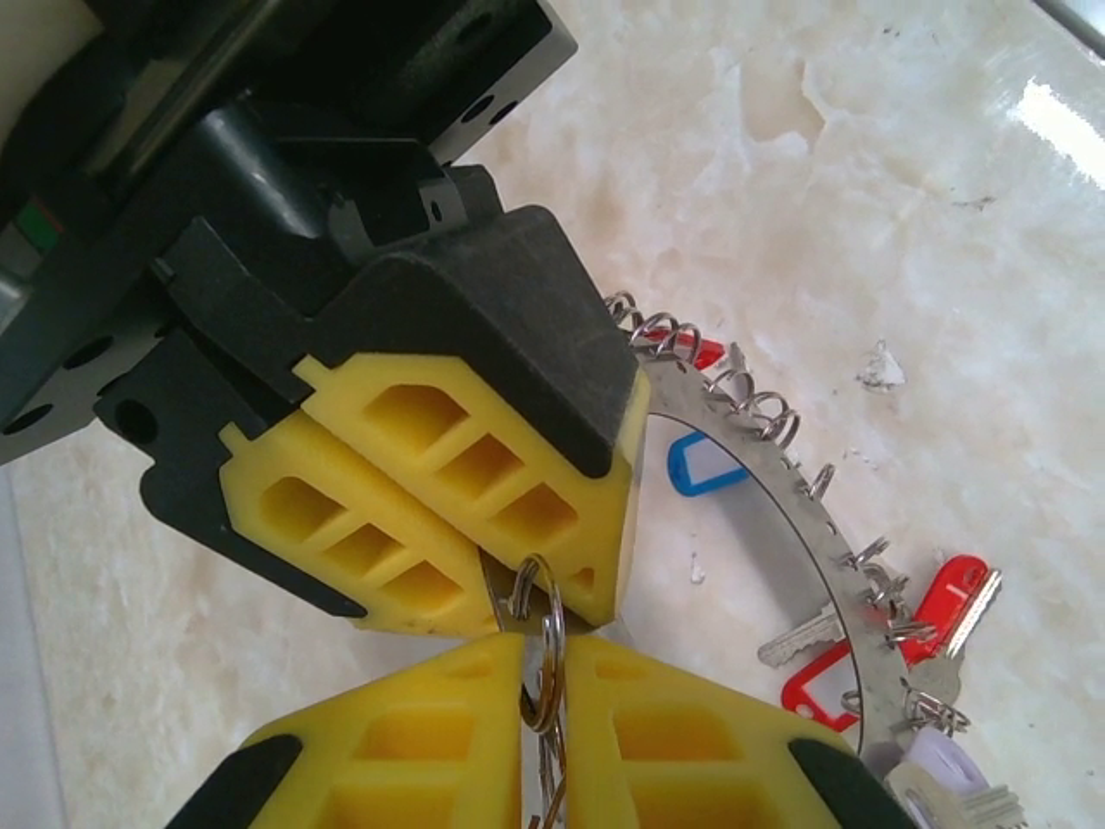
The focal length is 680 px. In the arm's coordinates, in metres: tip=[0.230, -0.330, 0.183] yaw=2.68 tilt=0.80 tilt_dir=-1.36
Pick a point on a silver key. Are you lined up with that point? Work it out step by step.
Silver key: pixel (822, 629)
Going straight down, the gripper lands at: (810, 580)
Error right in the image ≈ 0.003 m
Error up in the image ≈ -0.017 m
Image right, in the arm's axes = (cos(yaw), sin(yaw)) = (cos(2.68), sin(2.68)) = (-0.895, 0.445)
Image up, in the arm's axes = (-sin(yaw), cos(yaw)) = (-0.445, -0.895)
Move = error right × image right + error up × image up = 0.003 × (-0.895, 0.445) + (-0.017) × (-0.445, -0.895) = (0.005, 0.017) m
Target = tip + move = (0.230, -0.330) + (0.005, 0.017) = (0.235, -0.313) m
Length of the move = √(0.005² + 0.017²) = 0.018 m
Lined up (within 0.02 m)? 0.018 < 0.02, so yes
